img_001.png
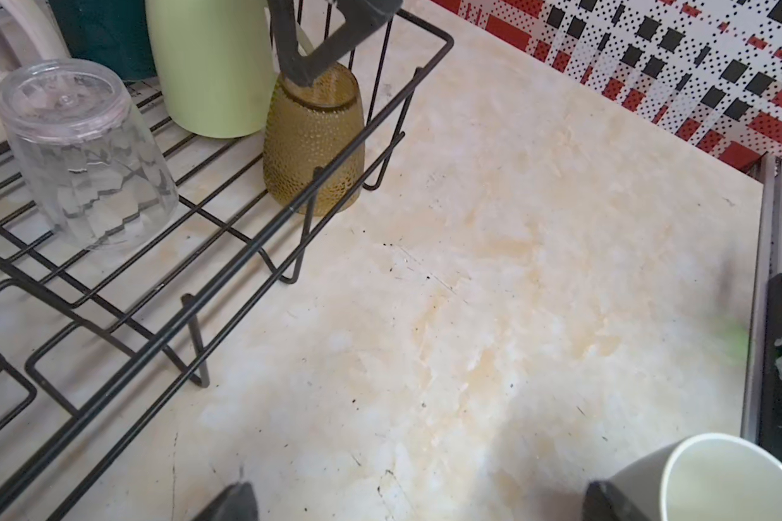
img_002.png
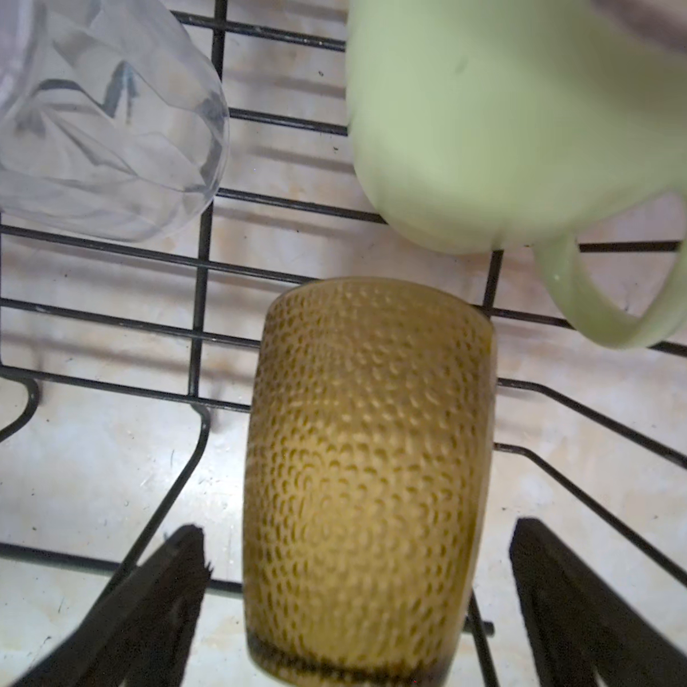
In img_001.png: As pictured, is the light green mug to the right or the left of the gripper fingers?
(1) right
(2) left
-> 2
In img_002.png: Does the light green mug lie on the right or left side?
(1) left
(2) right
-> 2
